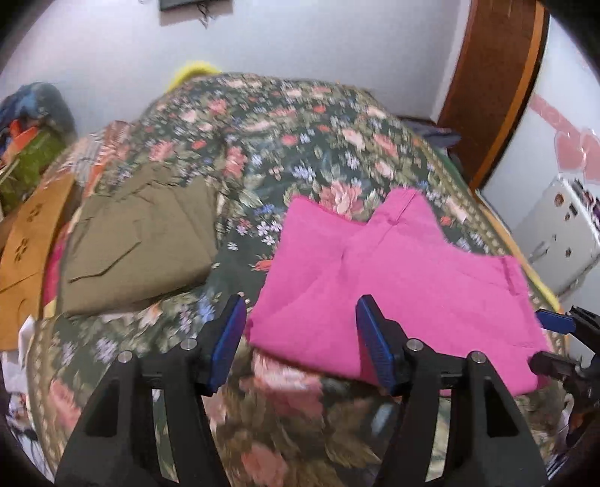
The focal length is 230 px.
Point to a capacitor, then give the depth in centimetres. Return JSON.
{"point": null, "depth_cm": null}
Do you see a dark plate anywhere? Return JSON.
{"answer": false}
